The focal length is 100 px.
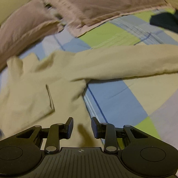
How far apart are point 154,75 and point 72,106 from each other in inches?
8.15

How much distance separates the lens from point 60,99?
242 millimetres

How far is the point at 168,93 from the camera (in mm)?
177

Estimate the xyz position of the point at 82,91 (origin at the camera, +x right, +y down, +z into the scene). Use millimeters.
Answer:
(-15, 6, 235)

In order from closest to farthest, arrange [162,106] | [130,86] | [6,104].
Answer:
[162,106], [130,86], [6,104]

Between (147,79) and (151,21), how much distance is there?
0.303 m

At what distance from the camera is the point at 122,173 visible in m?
0.035

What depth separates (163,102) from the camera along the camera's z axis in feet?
0.563

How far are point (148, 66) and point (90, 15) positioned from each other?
0.312 meters

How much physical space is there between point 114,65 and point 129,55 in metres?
0.057

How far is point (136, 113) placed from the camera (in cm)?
18.1

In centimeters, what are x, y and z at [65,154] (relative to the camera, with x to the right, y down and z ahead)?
(-1.3, 3.9, 5.1)

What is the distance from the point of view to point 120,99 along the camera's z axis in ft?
0.674

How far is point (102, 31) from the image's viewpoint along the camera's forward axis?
33.4 centimetres

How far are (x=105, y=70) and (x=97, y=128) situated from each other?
0.170 metres

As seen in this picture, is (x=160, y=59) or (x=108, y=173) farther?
(x=160, y=59)

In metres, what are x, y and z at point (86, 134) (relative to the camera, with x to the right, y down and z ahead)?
(-0.003, 0.089, 0.186)

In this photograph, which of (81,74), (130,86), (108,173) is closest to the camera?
(108,173)

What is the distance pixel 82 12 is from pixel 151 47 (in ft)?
0.990

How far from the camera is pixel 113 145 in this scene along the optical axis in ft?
0.202

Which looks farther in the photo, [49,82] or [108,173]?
[49,82]

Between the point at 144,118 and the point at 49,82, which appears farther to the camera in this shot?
the point at 49,82

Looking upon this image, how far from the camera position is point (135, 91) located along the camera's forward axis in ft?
0.669
